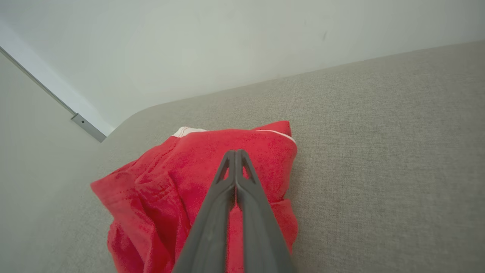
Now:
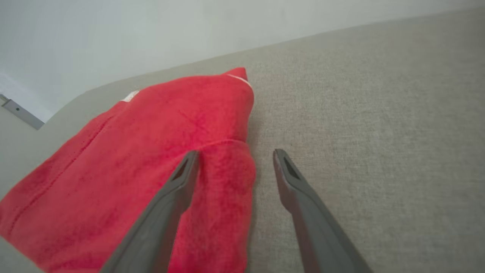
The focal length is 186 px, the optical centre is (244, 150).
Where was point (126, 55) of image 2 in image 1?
[174, 79]
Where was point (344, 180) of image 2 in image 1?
[391, 250]
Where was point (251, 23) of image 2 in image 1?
[291, 46]
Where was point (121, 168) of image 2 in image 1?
[173, 212]
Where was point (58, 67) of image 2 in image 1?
[118, 89]
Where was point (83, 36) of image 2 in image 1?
[139, 64]
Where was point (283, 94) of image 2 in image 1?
[326, 137]
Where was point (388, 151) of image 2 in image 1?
[444, 222]
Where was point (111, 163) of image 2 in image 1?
[165, 206]
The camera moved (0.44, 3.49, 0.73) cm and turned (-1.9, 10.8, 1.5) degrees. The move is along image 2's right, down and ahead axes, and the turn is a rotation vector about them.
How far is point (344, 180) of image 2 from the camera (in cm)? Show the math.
Match in image 1: (391, 250)
Lens distortion: too large to triangulate
Depth ~ 11.6 cm
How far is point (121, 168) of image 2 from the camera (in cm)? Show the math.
Match in image 1: (173, 212)
Lens distortion: small
Without the rotation = (173, 212) rotated by (1.9, -10.8, -1.5) degrees = (132, 213)
Shift in y = 213 - 168 = 45 px
Pixels from centre = 213 - 150 = 63 px
Depth = (focal length * move down - pixels from centre * move ahead) / shift = (186 * 3.49 - 63 * 0.73) / 45 = (649.14 - 45.99) / 45 = 603.15 / 45 = 13.4 cm
